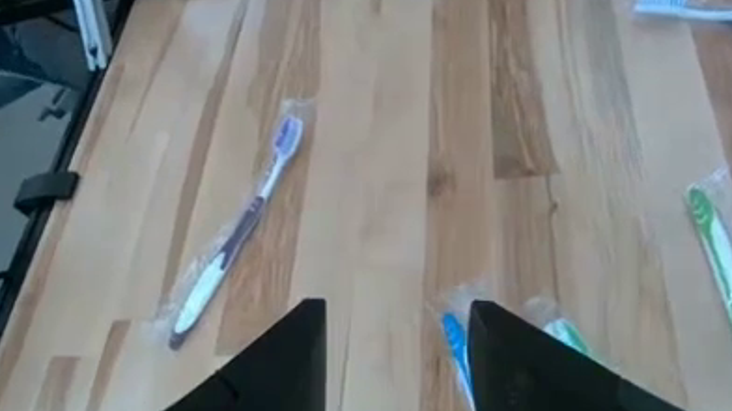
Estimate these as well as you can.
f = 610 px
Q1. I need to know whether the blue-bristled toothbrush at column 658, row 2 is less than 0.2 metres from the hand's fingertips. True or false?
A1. false

